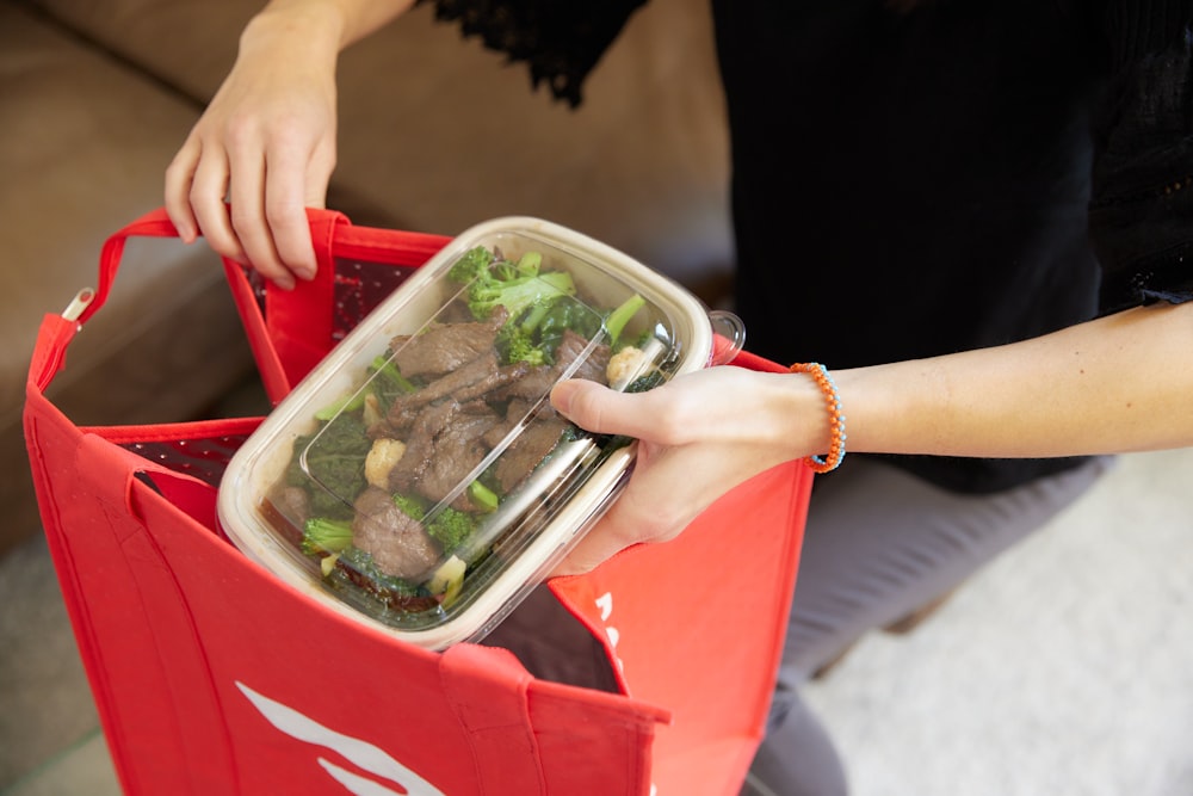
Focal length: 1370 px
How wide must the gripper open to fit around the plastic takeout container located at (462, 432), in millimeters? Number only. 140
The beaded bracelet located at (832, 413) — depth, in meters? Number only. 0.606
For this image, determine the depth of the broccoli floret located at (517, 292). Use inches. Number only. 25.6
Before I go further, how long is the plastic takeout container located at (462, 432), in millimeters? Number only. 218
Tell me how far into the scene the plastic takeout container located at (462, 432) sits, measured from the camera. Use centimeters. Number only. 61.5
